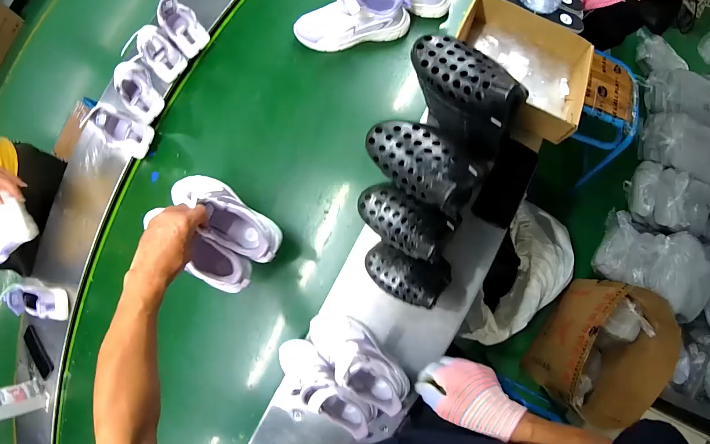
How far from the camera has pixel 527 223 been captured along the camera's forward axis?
1.117m

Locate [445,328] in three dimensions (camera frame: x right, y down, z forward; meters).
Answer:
(0.161, 0.192, 0.607)

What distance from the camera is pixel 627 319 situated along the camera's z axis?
37.36 inches

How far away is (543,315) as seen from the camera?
1.287m

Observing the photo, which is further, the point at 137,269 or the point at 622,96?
the point at 622,96

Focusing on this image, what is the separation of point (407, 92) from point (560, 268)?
0.890 meters

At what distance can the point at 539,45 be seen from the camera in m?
0.614

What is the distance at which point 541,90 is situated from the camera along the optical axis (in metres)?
0.614

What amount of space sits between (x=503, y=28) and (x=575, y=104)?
23.4cm

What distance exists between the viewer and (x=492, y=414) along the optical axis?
367 millimetres

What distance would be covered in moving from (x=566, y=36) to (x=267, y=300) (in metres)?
0.830

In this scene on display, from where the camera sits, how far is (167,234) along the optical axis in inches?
16.06

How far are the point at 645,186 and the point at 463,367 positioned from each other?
1207 mm

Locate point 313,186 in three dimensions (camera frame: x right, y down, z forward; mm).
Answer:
(-87, -73, 737)

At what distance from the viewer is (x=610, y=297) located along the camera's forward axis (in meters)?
0.882

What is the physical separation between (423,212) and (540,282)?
0.842 meters

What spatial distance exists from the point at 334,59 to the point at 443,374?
0.646 meters

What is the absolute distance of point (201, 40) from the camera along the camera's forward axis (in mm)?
702

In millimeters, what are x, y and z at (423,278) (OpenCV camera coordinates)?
(99, 82, 507)
